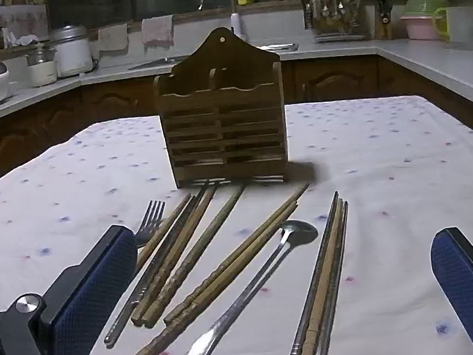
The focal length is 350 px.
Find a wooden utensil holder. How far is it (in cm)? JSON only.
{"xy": [219, 104], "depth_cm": 38.9}
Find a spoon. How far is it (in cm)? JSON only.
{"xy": [296, 233], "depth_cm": 30.3}
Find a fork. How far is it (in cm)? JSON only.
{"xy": [149, 225], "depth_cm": 33.1}
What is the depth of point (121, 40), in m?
1.990
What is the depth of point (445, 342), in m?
0.163
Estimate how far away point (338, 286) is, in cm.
23.0
